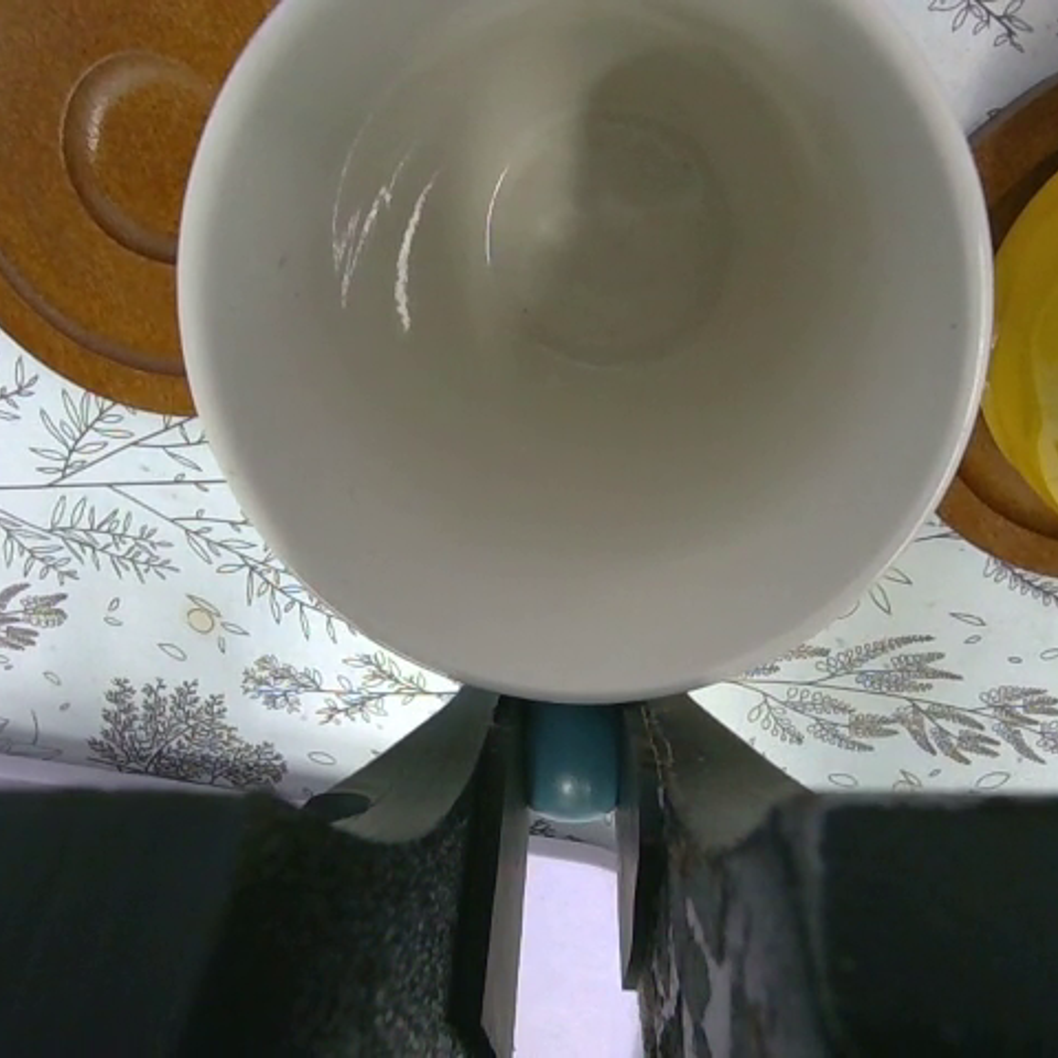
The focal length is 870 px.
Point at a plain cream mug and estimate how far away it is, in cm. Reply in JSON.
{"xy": [455, 314], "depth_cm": 13.4}
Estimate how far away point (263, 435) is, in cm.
9.4
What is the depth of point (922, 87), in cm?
7.7
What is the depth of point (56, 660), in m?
0.243
